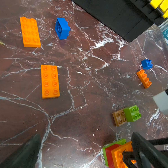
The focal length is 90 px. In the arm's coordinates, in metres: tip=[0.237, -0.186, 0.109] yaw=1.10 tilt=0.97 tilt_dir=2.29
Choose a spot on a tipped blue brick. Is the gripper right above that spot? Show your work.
Tipped blue brick: at (62, 28)
Going straight down, the gripper lands at: (60, 132)
Offset right in the picture ≈ -0.025 m, after correcting for the viewing angle (in raw pixels, the point is right of the landing spot)
Offset up in the picture ≈ 0.205 m
Picture right, in the arm's axes = (cos(yaw), sin(yaw)) = (cos(1.10), sin(1.10)) = (0.454, 0.891)
Picture up, in the arm's axes = (-sin(yaw), cos(yaw)) = (-0.891, 0.454)
Move = offset right · picture right + offset up · picture up = -0.025 · (0.454, 0.891) + 0.205 · (-0.891, 0.454) = (-0.194, 0.071) m
Goal = tip + move = (0.237, -0.186) + (-0.194, 0.071) = (0.043, -0.115) m
Length of the move = √((-0.194)² + 0.071²) = 0.207 m
Lined up (within 0.02 m)? 0.207 ≥ 0.02, so no
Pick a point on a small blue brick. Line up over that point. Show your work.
Small blue brick: at (146, 64)
Going straight down, the gripper lands at: (60, 132)
Offset right in the picture ≈ 0.310 m
Offset up in the picture ≈ 0.220 m
Picture right, in the arm's axes = (cos(yaw), sin(yaw)) = (cos(1.10), sin(1.10)) = (0.454, 0.891)
Picture up, in the arm's axes = (-sin(yaw), cos(yaw)) = (-0.891, 0.454)
Move = offset right · picture right + offset up · picture up = 0.310 · (0.454, 0.891) + 0.220 · (-0.891, 0.454) = (-0.055, 0.376) m
Goal = tip + move = (0.237, -0.186) + (-0.055, 0.376) = (0.182, 0.190) m
Length of the move = √((-0.055)² + 0.376²) = 0.380 m
Lined up before moving (within 0.02 m)? 0.380 ≥ 0.02, so no
